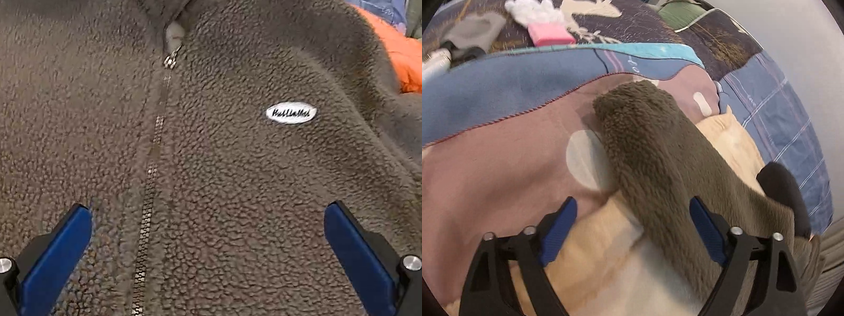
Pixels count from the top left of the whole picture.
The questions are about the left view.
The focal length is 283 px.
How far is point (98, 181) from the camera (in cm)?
15.6
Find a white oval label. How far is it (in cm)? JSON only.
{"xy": [291, 113], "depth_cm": 23.1}
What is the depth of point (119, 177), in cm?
16.2
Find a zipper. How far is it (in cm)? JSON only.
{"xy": [147, 193], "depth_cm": 16.1}
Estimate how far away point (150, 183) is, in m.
0.17
